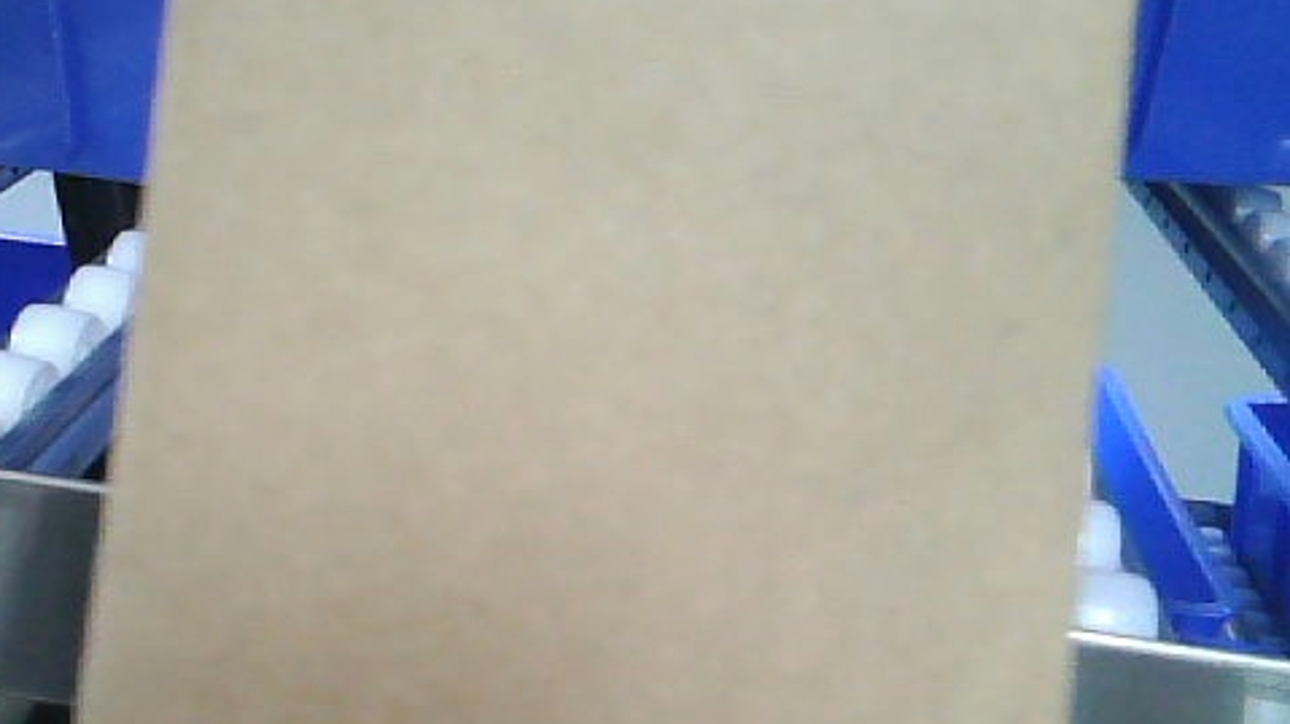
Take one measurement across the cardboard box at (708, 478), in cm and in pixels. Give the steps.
Actual span: about 5.5 cm
Opposite edges: (119, 425), (1082, 513)
Span in pixels = sqrt((1082 - 119)^2 + (513 - 425)^2) = 967 px
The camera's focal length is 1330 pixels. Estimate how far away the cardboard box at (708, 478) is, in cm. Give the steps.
Depth = focal length * actual span / span in pixels = 1330 * 5.5 / 967 = 7.6 cm
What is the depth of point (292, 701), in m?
0.08
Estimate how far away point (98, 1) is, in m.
0.53
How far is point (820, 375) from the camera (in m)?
0.07
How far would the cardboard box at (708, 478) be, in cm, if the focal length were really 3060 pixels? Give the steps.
Depth = focal length * actual span / span in pixels = 3060 * 5.5 / 967 = 17.4 cm
